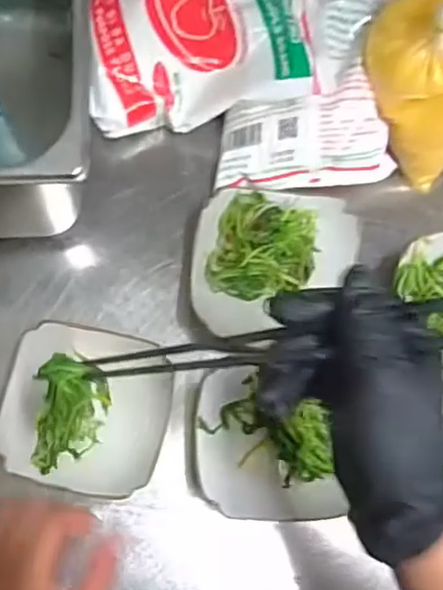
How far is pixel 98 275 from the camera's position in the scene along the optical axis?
1.787 ft

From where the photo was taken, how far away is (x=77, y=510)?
0.374m

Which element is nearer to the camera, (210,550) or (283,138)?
(210,550)

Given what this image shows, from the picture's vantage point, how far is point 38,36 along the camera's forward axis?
0.607 meters

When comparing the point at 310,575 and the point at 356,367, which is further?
the point at 310,575

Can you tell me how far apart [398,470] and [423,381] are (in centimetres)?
4.6

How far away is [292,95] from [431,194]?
6.50 inches

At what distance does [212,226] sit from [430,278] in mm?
190

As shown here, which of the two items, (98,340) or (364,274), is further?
(98,340)

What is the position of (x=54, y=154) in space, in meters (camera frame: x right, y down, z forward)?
(-0.109, -0.088, 0.397)

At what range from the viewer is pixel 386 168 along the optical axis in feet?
1.855

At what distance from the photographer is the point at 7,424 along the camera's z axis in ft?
1.527

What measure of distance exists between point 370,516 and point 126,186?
0.389m

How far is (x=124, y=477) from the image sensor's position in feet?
1.517

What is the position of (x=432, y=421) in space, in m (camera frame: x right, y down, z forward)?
(0.104, 0.065, 0.307)

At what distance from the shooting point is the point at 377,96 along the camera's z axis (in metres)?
0.560

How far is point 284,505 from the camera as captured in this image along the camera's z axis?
0.479 m

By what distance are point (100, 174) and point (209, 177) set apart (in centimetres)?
10.2

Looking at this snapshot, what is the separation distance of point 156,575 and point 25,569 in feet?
0.545

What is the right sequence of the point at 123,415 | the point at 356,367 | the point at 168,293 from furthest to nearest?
the point at 168,293 > the point at 123,415 > the point at 356,367

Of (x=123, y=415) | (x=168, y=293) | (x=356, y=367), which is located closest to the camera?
(x=356, y=367)

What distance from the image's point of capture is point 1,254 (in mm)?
547

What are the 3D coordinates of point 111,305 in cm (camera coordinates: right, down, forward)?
(-9.9, 1.1, 53.4)
